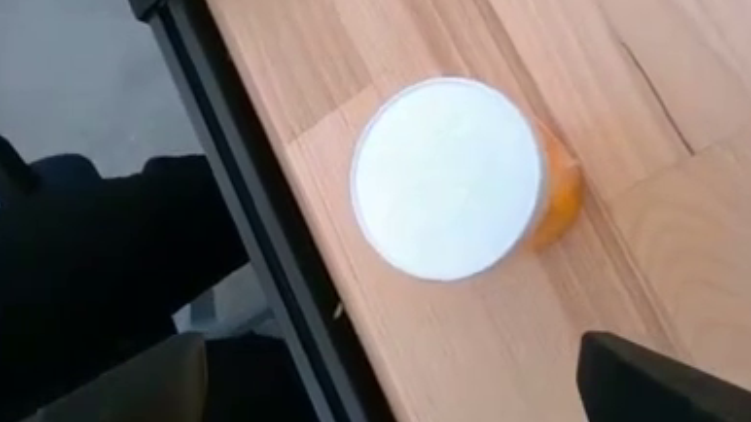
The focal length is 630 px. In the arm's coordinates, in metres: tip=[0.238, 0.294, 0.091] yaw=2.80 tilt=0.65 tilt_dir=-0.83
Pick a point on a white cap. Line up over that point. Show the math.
White cap: at (450, 168)
Spot straight below the gripper: (567, 292)
Offset right in the picture ≈ -0.009 m
Offset up in the picture ≈ 0.034 m
Picture right, in the arm's axes = (cos(yaw), sin(yaw)) = (cos(2.80), sin(2.80)) = (-0.942, 0.335)
Picture up, in the arm's axes = (-sin(yaw), cos(yaw)) = (-0.335, -0.942)
Move = offset right * picture right + offset up * picture up = -0.009 * (-0.942, 0.335) + 0.034 * (-0.335, -0.942) = (-0.003, -0.035) m
Target = tip + move = (0.238, 0.294) + (-0.003, -0.035) = (0.235, 0.259) m
Length of the move = sqrt((-0.003)^2 + (-0.035)^2) = 0.035 m
Lined up already (within 0.02 m)? 0.035 >= 0.02, so no
